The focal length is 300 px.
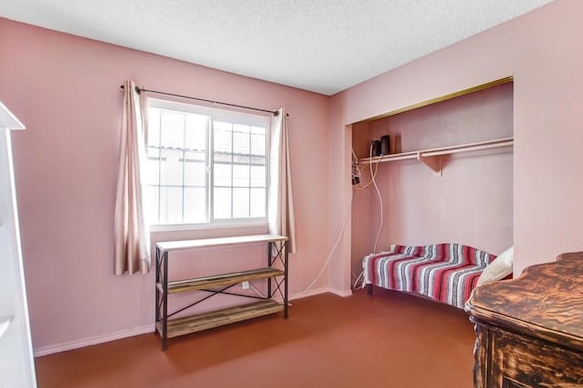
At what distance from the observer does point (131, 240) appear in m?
2.53

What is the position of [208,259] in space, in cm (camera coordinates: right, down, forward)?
(-81, 64, 301)

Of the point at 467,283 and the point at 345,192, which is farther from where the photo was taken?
the point at 345,192

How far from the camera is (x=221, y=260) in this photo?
3085mm

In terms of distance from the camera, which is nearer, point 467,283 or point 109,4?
point 109,4

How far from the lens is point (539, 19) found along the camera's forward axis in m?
1.98

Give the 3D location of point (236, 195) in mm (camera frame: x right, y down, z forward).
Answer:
(-582, 13, 3262)

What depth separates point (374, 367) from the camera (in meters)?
2.10

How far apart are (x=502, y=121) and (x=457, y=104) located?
55cm

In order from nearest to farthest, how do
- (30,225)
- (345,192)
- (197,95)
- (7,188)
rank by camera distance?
(7,188) → (30,225) → (197,95) → (345,192)

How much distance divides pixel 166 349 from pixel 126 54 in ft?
8.03

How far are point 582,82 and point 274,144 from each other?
249cm

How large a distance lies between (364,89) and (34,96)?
2.93m

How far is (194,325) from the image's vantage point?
2.60 metres

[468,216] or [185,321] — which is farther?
[468,216]

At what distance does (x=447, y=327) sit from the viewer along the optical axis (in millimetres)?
2741

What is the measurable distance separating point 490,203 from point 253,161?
8.22ft

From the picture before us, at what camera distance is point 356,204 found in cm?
403

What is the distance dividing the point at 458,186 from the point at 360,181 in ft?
3.86

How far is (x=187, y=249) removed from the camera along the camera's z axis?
2649 millimetres

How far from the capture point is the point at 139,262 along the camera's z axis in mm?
2578

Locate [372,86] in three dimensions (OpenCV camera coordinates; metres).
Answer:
(0.88, -1.15, 3.26)

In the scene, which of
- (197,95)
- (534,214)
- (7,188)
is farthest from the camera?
(197,95)
